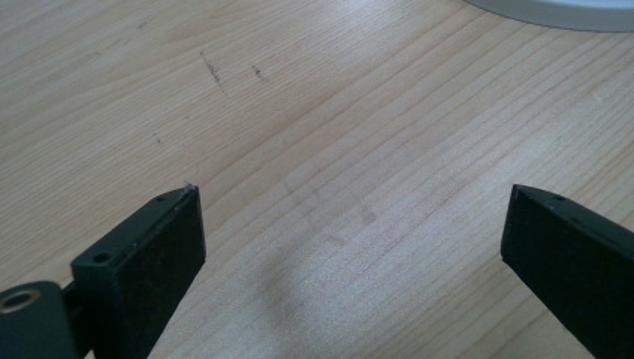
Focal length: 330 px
[request] checking depth order, the spot at pixel (492,80) or the spot at pixel (148,316) nearer the camera? Reply in plain English.
[reply] I'd say the spot at pixel (148,316).
[request] Less than 16cm from the camera: is that where the spot at pixel (172,56) is? Write 1 for yes and 0 for no.
[reply] 0
[request] quick q: the spot at pixel (247,214) under 20cm from the cam? Write 1 for yes and 0 for no.
[reply] 1
[request] Which has the larger distance to the camera, the spot at pixel (265,307) or the spot at pixel (97,138)? Reply in plain English.
[reply] My answer is the spot at pixel (97,138).
[request] Is distance camera to the spot at pixel (271,307) smaller than 20cm? Write 1 for yes and 0 for no.
[reply] 1
[request] Estimate, in the real 3D scene, the distance from the spot at pixel (148,316) to the spot at pixel (172,56). Reply in plain English.
[reply] Close to 17.2cm.
